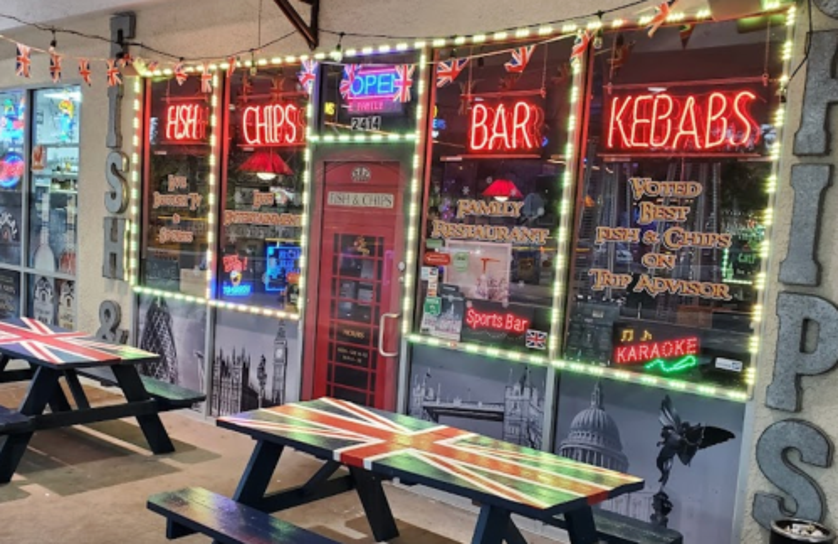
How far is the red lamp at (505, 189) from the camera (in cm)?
469.5
